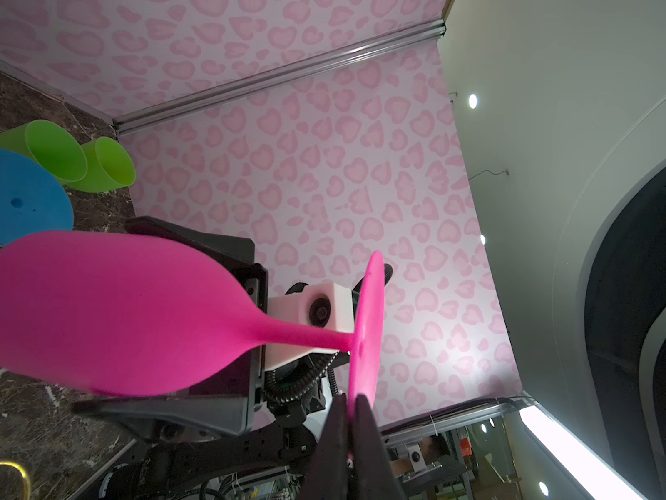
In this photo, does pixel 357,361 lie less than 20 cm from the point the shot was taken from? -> Yep
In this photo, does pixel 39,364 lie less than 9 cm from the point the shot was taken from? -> Nope
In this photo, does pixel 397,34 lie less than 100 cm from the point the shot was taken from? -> Yep
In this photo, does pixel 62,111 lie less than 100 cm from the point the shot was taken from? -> Yep
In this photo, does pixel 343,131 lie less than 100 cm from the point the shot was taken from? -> Yep
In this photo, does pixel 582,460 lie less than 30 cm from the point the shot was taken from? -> Nope
